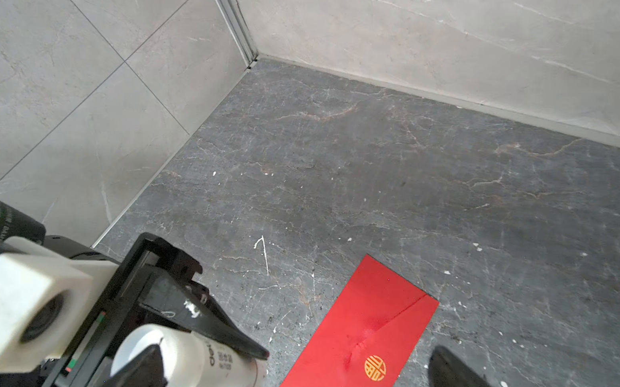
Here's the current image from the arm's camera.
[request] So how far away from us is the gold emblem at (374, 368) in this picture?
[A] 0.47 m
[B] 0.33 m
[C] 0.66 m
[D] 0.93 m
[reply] B
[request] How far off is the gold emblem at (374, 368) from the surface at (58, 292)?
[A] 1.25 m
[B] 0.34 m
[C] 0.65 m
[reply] B
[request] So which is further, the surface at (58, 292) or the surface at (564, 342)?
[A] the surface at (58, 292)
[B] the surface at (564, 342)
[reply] B
